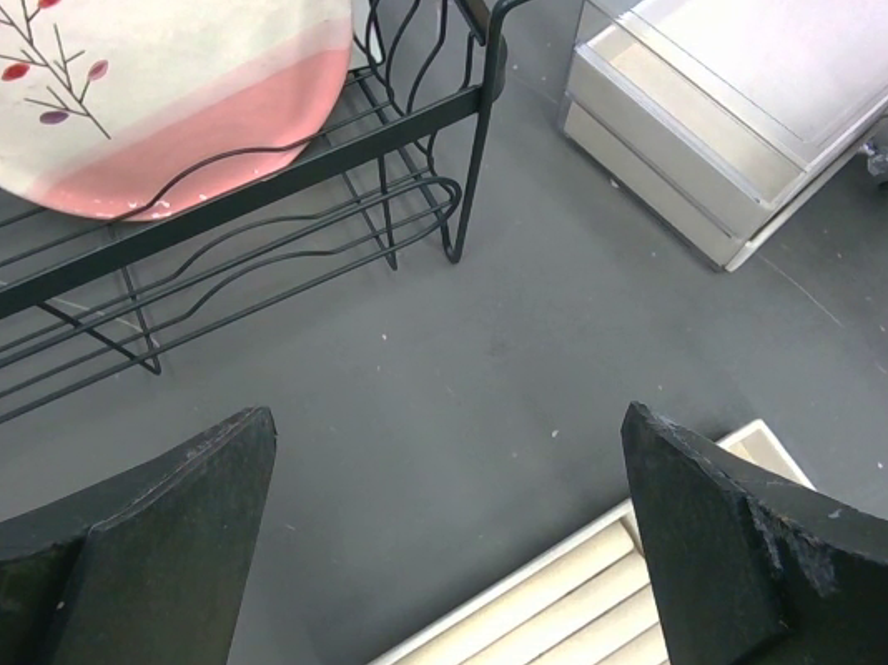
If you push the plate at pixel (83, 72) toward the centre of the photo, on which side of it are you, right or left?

left

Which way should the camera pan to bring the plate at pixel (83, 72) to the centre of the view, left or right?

left

